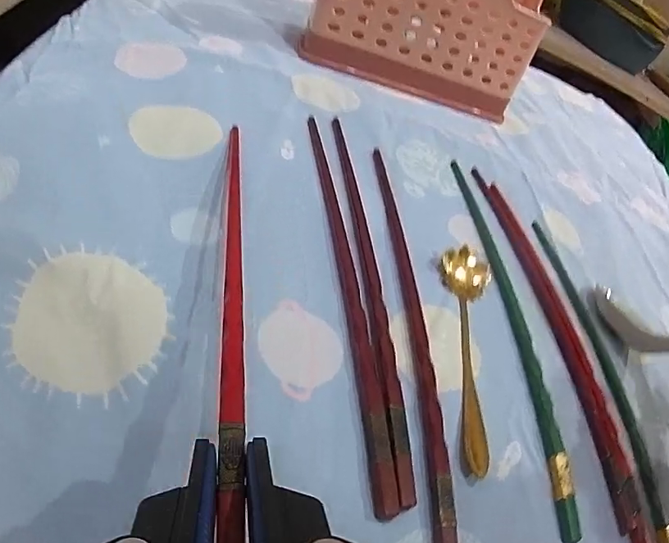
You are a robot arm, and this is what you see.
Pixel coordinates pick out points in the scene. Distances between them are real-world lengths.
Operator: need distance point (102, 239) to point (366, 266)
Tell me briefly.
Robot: 11.9 centimetres or so.
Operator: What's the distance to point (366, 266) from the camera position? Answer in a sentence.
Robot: It's 23.6 centimetres away.
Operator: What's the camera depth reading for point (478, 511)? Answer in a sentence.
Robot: It's 17.3 centimetres away.
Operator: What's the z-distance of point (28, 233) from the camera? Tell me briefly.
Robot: Around 18.9 centimetres.
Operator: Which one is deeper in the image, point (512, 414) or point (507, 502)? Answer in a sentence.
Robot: Point (512, 414) is deeper.
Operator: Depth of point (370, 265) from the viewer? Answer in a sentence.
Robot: That's 23.6 centimetres.
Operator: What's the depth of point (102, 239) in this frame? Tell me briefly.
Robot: 19.9 centimetres or so.
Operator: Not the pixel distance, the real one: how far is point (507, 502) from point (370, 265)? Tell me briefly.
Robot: About 12.2 centimetres, straight-line.
